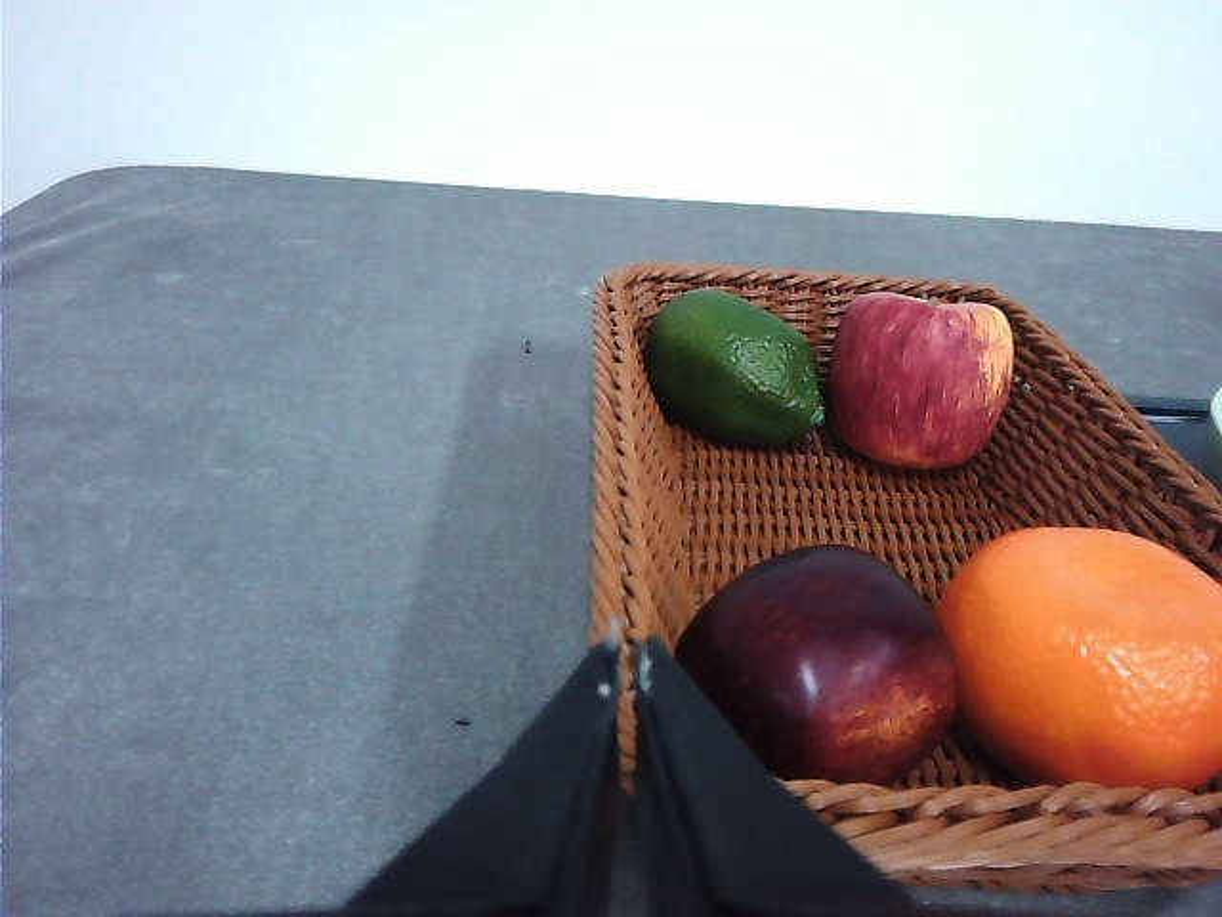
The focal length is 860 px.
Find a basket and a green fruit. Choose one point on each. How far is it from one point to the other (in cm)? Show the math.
Basket: at (690, 507), depth ≈ 33.5 cm
Green fruit: at (732, 367), depth ≈ 34.8 cm
Gap in the image plane ≈ 5.8 cm
Depth gap = 34.8 - 33.5 = 1.3 cm
Distance = √(gap in the image plane² + depth gap²) = √(5.8² + 1.3²) = 5.9 cm
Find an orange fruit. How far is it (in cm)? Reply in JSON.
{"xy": [1083, 631], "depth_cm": 21.0}
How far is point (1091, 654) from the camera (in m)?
0.206
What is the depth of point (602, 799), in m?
0.095
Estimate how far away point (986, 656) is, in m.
0.220
